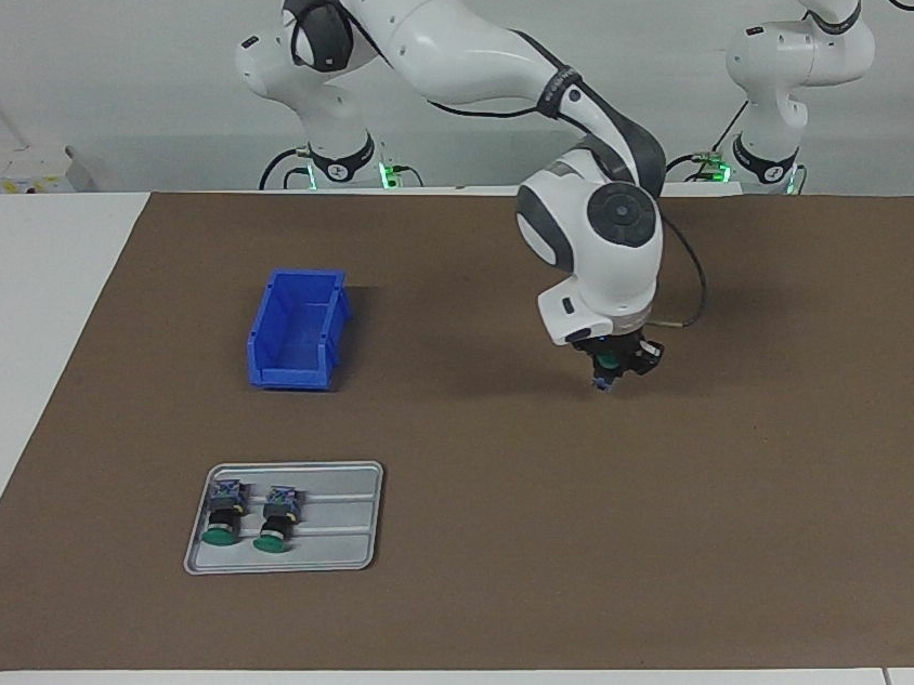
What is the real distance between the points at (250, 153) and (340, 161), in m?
0.80
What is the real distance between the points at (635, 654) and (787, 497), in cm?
29.8
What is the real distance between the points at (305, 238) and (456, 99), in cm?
53.1
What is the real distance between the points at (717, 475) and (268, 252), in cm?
82.3
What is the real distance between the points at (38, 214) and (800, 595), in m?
1.38
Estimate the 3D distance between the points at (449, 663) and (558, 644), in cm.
12.9
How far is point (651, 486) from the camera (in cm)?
91.8
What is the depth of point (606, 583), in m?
0.84
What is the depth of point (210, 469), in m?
0.91
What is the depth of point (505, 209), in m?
1.22
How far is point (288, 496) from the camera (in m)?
0.87
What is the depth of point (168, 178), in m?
1.95
